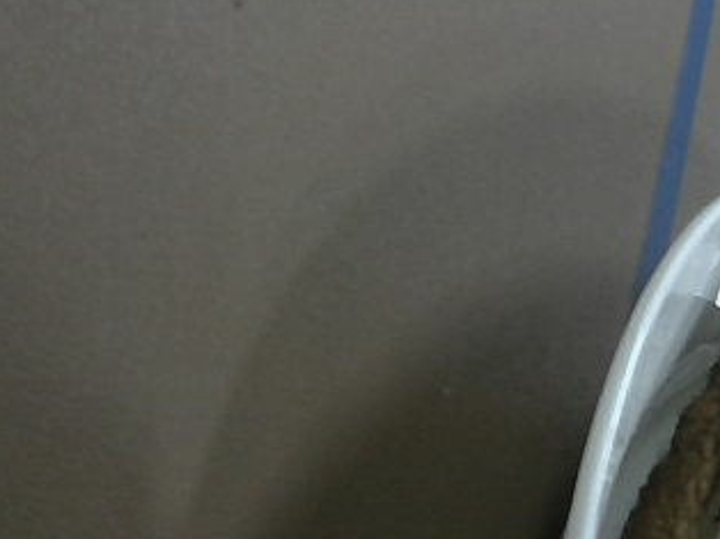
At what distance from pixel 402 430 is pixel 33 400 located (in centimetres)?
7.0

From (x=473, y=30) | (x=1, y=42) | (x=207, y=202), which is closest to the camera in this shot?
(x=1, y=42)

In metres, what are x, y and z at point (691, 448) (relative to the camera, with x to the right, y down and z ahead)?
(0.059, 0.032, 0.186)

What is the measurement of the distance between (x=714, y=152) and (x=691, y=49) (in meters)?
0.028

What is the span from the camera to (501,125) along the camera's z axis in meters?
0.212

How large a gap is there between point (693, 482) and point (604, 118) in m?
0.090

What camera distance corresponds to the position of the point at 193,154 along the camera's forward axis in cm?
16.3

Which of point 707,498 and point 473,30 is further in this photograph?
point 473,30

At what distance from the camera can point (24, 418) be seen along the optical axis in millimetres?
146

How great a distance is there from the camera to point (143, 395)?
6.21 inches

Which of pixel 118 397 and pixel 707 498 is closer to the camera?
pixel 118 397

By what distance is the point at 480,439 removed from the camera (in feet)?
0.680

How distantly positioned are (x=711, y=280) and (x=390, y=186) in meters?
0.064

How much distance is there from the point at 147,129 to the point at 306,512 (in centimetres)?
6.7

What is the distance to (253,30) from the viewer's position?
0.560 feet

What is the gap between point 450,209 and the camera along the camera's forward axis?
0.663 feet

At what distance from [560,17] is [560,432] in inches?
3.51

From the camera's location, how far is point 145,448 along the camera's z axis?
0.519 feet

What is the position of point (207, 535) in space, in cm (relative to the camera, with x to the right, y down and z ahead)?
(-2.3, 4.0, 16.5)

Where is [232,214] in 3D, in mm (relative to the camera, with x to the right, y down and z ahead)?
(-20, -9, 168)

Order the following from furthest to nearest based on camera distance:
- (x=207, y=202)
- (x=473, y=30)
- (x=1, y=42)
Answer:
1. (x=473, y=30)
2. (x=207, y=202)
3. (x=1, y=42)

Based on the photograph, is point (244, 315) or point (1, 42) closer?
point (1, 42)

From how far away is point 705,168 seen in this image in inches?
10.57
